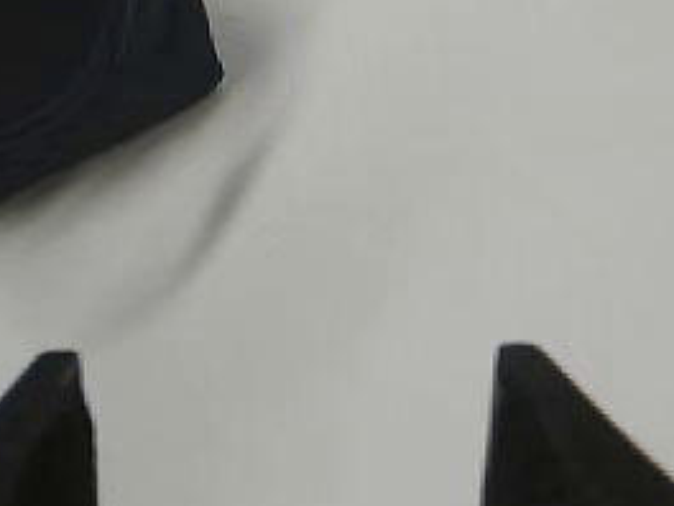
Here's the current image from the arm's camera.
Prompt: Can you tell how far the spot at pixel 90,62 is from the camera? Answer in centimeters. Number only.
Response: 53.2

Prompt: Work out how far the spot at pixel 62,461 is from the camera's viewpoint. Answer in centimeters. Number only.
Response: 10.5

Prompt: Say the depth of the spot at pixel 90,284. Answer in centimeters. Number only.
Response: 56.4

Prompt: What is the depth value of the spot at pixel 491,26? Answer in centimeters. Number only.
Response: 66.6

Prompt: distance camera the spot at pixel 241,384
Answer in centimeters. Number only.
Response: 53.4

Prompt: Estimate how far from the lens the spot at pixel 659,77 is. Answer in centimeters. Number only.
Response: 64.2

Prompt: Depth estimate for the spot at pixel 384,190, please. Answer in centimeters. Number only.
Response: 59.8

